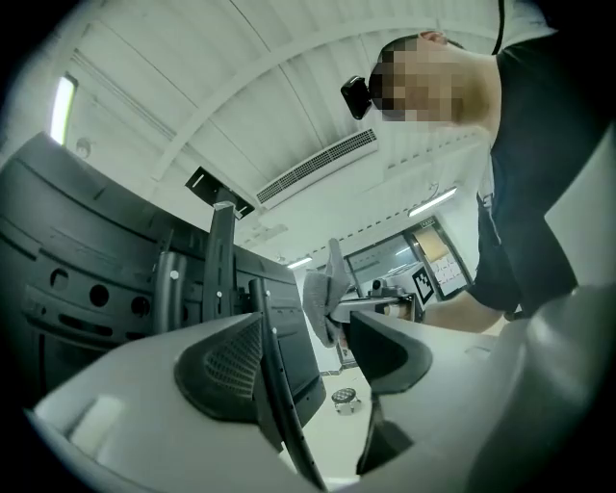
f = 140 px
How far is point column 298, row 376 from me, looking through this camera? -> Approximately 45 cm
Looking at this photo, is the cloth at column 322, row 298 farther from the camera than point column 427, row 139? Write 1 for yes and 0 for no. -> 0
Let me know the depth of point column 179, row 170. -> Approximately 118 cm
how far away is point column 425, row 194 from the camera in this shot -> Approximately 267 cm
Estimate the camera's range to point column 188, row 286. -> Approximately 23 cm
For my depth test, please say which of point column 248, row 172 and point column 363, row 283 is the farther object. -> Point column 363, row 283
What's the as-the-crow-flies distance from the cloth at column 322, row 298 to point column 188, row 286? -> Approximately 25 cm
